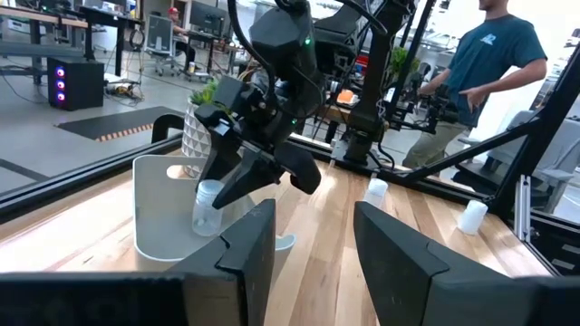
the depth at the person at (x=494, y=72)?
Approx. 1540 millimeters
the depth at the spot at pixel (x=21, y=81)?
Approx. 3195 millimeters
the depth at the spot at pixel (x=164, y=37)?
Approx. 4001 millimeters
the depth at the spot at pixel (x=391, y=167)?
Approx. 760 millimeters
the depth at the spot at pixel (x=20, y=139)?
Approx. 2057 millimeters
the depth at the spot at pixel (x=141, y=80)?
Approx. 4458 millimeters
